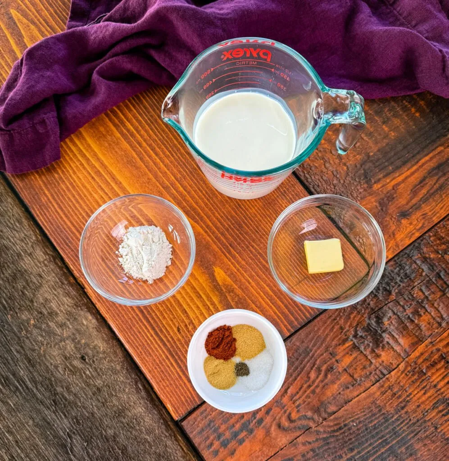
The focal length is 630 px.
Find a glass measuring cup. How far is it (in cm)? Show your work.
Position in the image: (272, 81)
Edge pixels: (167, 95), (363, 117)
Apparent span = √((363 − 167)² + (117 − 95)²) = 197 px
Actual span ≈ 16.0 cm
Distance from the camera = focal length × actual span / apparent span = 630 × 16.0 / 197 = 51.2 cm
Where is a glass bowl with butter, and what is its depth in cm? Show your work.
Position in the image: (327, 251)
Edge pixels: (271, 230), (381, 272)
Apparent span = √((381 − 271)² + (272 − 230)²) = 118 px
Actual span ≈ 10.6 cm
Distance from the camera = focal length × actual span / apparent span = 630 × 10.6 / 118 = 56.6 cm
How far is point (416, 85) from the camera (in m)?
0.558
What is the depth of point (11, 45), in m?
0.575
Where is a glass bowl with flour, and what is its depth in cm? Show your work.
Position in the image: (137, 250)
Edge pixels: (81, 265), (192, 234)
Apparent span = √((192 − 81)² + (265 − 234)²) = 115 px
Actual span ≈ 10.4 cm
Distance from the camera = focal length × actual span / apparent span = 630 × 10.4 / 115 = 57.0 cm
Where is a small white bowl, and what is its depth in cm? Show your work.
Position in the image: (238, 390)
Edge pixels: (236, 412), (238, 309)
Apparent span = √((238 − 236)² + (412 − 309)²) = 103 px
Actual span ≈ 9.0 cm
Distance from the camera = focal length × actual span / apparent span = 630 × 9.0 / 103 = 55.0 cm
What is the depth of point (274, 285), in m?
0.556
